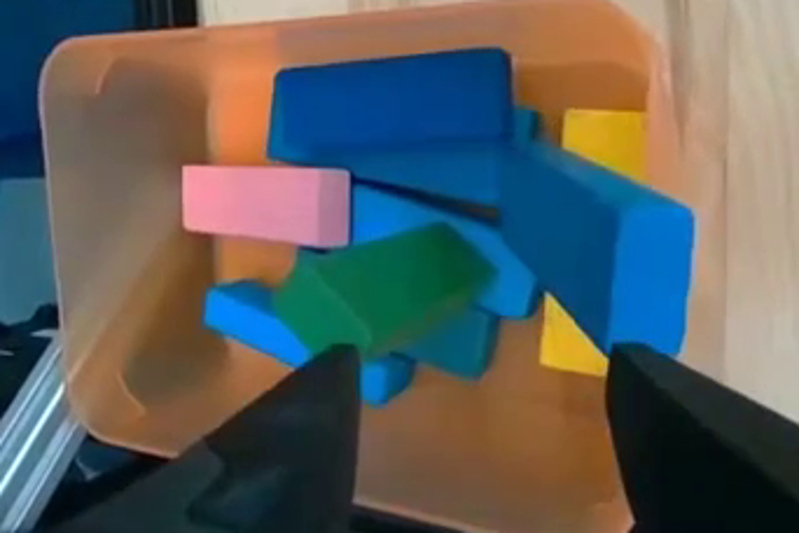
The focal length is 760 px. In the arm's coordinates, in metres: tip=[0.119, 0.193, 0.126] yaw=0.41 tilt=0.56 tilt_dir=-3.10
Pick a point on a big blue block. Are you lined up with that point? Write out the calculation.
Big blue block: pixel (599, 251)
Spot straight below the gripper: (585, 316)
Gap right in the picture ≈ 0.002 m
Gap up in the picture ≈ 0.014 m
Picture right, in the arm's axes = (cos(yaw), sin(yaw)) = (cos(0.41), sin(0.41)) = (0.917, 0.399)
Picture up, in the arm's axes = (-sin(yaw), cos(yaw)) = (-0.399, 0.917)
Move = gap right * picture right + gap up * picture up = 0.002 * (0.917, 0.399) + 0.014 * (-0.399, 0.917) = (-0.004, 0.014) m
New position = tip + move = (0.119, 0.193) + (-0.004, 0.014) = (0.115, 0.207) m
Distance to move = sqrt((-0.004)^2 + 0.014^2) = 0.015 m
Lined up (within 0.02 m)? 0.015 < 0.02, so yes
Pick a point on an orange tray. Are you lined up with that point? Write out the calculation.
Orange tray: pixel (110, 202)
Spot straight below the gripper: (585, 316)
Gap right in the picture ≈ -0.172 m
Gap up in the picture ≈ 0.010 m
Picture right, in the arm's axes = (cos(yaw), sin(yaw)) = (cos(0.41), sin(0.41)) = (0.917, 0.399)
Picture up, in the arm's axes = (-sin(yaw), cos(yaw)) = (-0.399, 0.917)
Move = gap right * picture right + gap up * picture up = -0.172 * (0.917, 0.399) + 0.010 * (-0.399, 0.917) = (-0.162, -0.059) m
New position = tip + move = (0.119, 0.193) + (-0.162, -0.059) = (-0.043, 0.134) m
Distance to move = sqrt((-0.162)^2 + (-0.059)^2) = 0.172 m
Lined up (within 0.02 m)? 0.172 >= 0.02, so no
